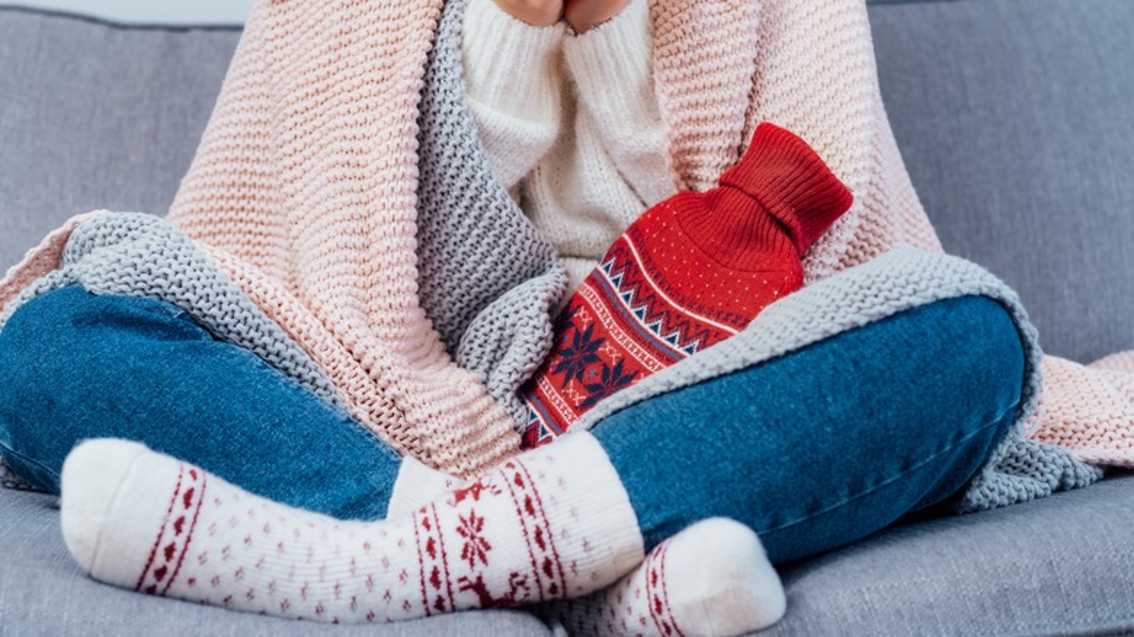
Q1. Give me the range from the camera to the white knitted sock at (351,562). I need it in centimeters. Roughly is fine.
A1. 86 centimeters

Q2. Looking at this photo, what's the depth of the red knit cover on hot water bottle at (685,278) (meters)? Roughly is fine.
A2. 1.06 meters

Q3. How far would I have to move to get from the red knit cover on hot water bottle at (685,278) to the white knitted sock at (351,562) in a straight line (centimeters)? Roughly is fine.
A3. 32 centimeters

